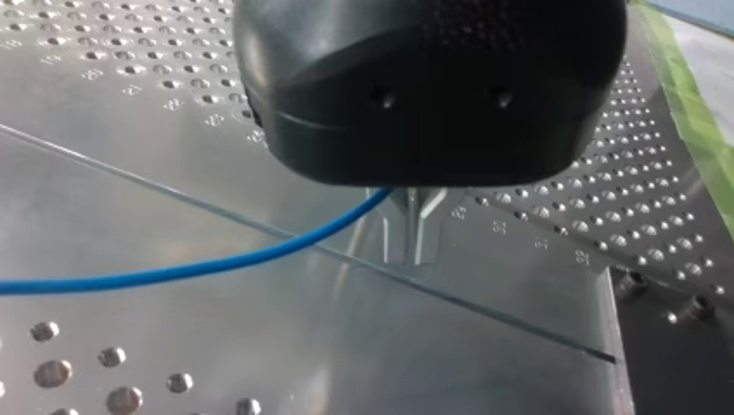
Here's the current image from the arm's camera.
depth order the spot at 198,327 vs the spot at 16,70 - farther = The spot at 16,70
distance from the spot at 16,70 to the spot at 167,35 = 82 millimeters
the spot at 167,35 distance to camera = 288 millimeters
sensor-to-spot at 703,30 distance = 717 millimeters
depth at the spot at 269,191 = 215 millimeters
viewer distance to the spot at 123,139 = 215 millimeters
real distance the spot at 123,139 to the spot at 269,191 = 62 millimeters
